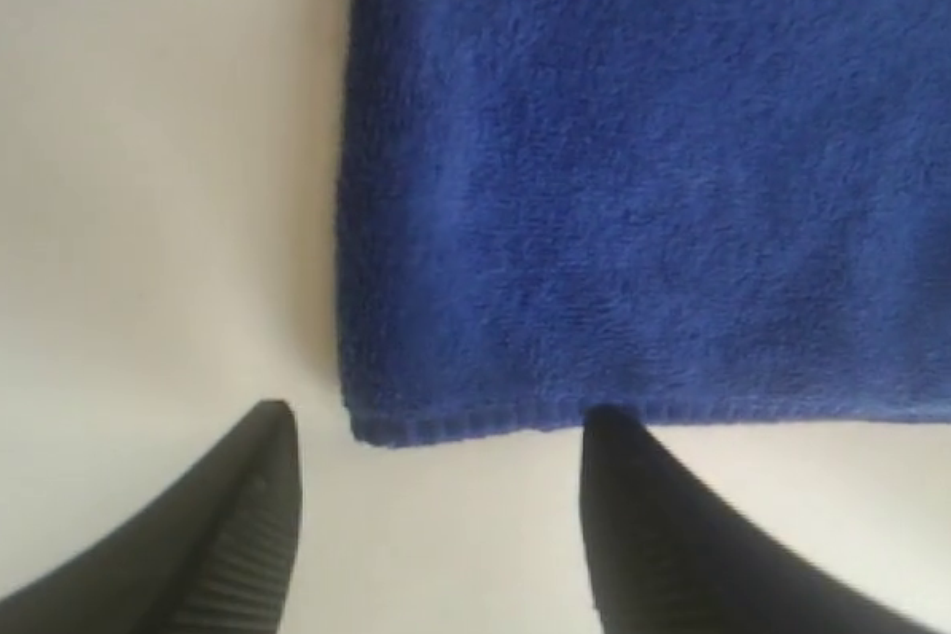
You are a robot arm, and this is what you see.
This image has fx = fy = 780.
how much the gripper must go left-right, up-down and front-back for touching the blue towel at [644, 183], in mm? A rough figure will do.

The blue towel is 41 mm right, 32 mm up and 46 mm forward.

